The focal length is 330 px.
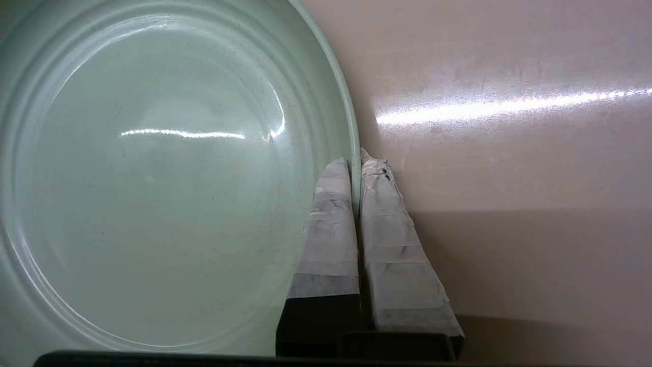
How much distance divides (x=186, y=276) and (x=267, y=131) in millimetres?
91

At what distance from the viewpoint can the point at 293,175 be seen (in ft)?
0.535

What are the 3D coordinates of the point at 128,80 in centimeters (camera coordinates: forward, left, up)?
(17.7, 10.7, 5.7)

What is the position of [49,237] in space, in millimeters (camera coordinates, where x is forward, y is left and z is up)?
(190, 160, -30)

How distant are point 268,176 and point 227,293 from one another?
2.58 inches

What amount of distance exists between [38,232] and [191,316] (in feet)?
0.341

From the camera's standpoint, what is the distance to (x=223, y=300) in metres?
0.173

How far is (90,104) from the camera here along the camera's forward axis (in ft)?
0.589

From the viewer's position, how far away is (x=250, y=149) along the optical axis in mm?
172

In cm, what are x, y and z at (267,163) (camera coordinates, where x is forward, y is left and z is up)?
(16.9, 3.0, 1.1)

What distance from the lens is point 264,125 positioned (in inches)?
6.66

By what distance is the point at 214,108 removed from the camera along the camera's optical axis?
0.572 feet

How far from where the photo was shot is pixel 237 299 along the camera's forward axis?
17.0 cm

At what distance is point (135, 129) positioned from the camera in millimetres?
181

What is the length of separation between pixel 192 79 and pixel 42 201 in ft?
0.372

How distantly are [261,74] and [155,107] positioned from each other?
6.3 cm

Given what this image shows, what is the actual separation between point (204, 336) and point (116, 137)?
0.390 ft

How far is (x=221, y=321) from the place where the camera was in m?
0.171
